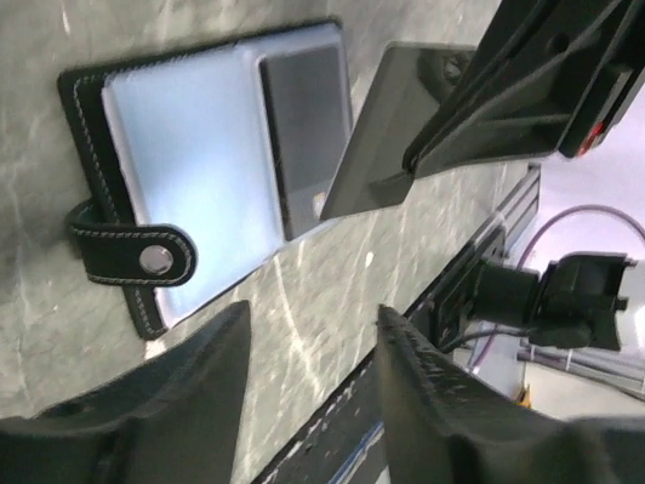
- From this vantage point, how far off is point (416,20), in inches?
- 14.2 inches
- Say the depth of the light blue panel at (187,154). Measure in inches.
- 7.8 inches
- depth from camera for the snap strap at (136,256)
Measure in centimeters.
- 16.6 centimeters
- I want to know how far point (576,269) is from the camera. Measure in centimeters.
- 47.4 centimeters
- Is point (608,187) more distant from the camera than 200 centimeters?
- no
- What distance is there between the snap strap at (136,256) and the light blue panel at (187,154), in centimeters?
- 5.0 centimeters
